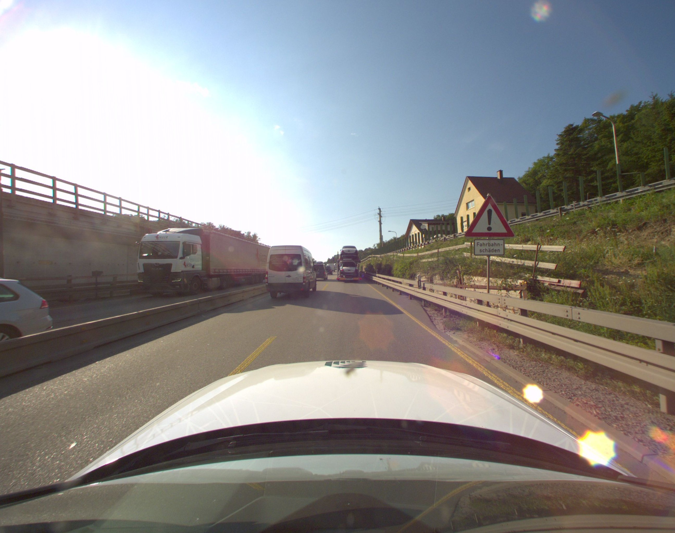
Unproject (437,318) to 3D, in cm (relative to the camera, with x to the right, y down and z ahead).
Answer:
(287, 159, 763)

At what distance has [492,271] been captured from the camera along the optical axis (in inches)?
343

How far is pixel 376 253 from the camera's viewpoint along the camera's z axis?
40757mm

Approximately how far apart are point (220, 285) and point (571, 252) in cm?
1876

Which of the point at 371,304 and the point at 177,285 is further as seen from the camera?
the point at 177,285

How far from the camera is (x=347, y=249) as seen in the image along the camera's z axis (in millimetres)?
24962

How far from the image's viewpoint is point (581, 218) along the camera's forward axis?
450 inches

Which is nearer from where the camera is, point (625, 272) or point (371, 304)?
point (625, 272)

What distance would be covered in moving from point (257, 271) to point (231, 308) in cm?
1582

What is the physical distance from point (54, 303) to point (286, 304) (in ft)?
22.0

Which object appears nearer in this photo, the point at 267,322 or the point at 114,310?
the point at 267,322

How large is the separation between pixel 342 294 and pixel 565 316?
1133 centimetres

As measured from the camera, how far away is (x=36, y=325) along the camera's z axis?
4.62 metres

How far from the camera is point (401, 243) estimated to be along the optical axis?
3089 centimetres

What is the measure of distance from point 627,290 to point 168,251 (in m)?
19.8

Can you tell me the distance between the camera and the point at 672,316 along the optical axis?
167 inches

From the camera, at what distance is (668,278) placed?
5169 millimetres

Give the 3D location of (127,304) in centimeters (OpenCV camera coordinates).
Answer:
(-952, 174, 1118)

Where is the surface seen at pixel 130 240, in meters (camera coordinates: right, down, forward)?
(-15.35, -1.75, 18.30)

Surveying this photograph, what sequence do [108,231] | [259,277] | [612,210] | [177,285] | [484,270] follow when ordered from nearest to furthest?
[484,270] → [612,210] → [177,285] → [108,231] → [259,277]

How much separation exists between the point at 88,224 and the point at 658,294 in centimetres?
2375

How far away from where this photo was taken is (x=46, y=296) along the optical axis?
4951mm

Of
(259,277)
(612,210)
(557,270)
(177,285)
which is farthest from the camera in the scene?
(259,277)
